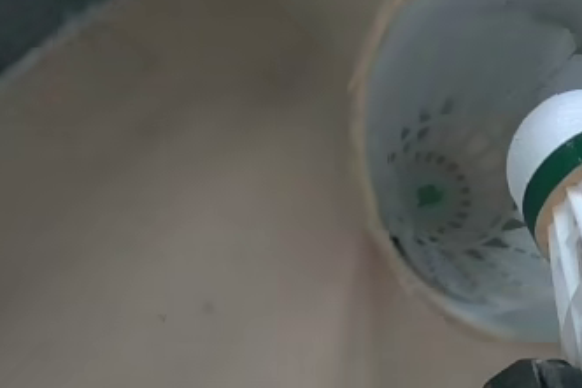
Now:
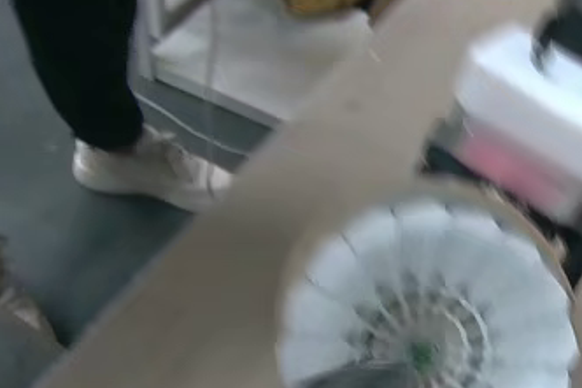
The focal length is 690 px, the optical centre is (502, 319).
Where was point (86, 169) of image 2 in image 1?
out of view
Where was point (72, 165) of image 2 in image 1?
out of view
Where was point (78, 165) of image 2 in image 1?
out of view
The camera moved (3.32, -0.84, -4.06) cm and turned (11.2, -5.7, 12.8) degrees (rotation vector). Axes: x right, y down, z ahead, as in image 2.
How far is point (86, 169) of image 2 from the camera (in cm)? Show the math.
In image 1: out of view, so can't triangulate
Estimated depth ≈ 112.8 cm
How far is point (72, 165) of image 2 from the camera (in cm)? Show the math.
In image 1: out of view, so can't triangulate
Estimated depth ≈ 118.3 cm
